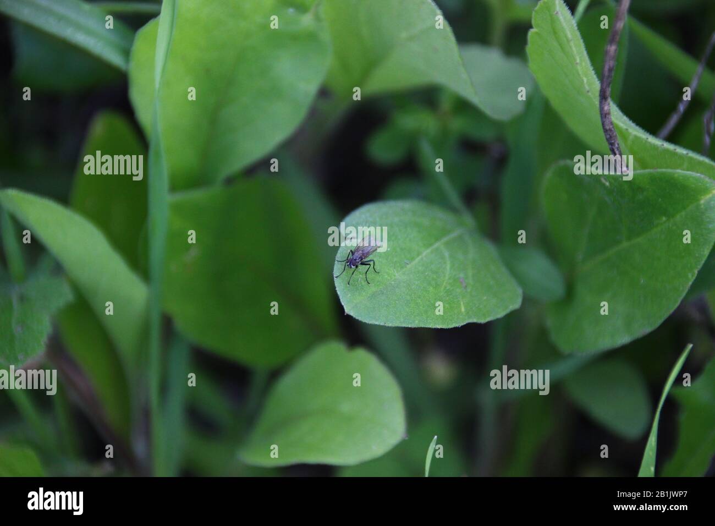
The estimated depth of the heart-shaped leaf at (424, 270) from the camera is 141 mm.
From the camera's viewpoint, the closer of the small fly at (360, 257) and the thin green stem at (445, 182) is the small fly.
The z-distance from the camera to the green leaf at (246, 273) is 181 mm.
In camera coordinates, pixel (176, 106) has a depth of 162 mm.
The range from the camera to pixel (352, 394) is 161 mm.
Between pixel (397, 299) and pixel (651, 343), the greater distance from the camera belongs to pixel (651, 343).
The actual distance between the small fly at (360, 257) and the green leaf at (246, 273) is close to 47 mm.
